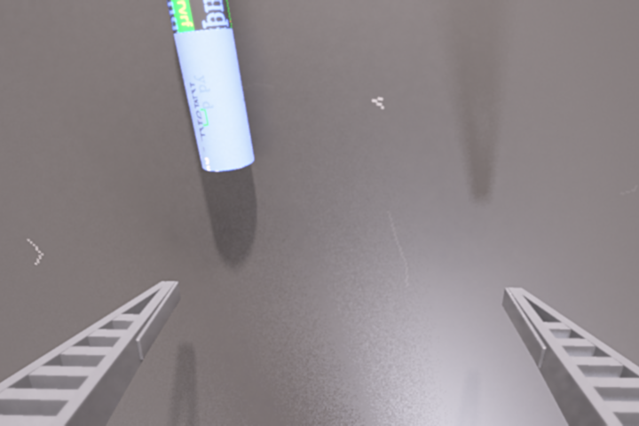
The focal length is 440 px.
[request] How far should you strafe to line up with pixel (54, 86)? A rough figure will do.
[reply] left 8 centimeters
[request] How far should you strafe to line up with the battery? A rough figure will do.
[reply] left 3 centimeters
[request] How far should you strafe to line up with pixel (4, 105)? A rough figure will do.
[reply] left 9 centimeters
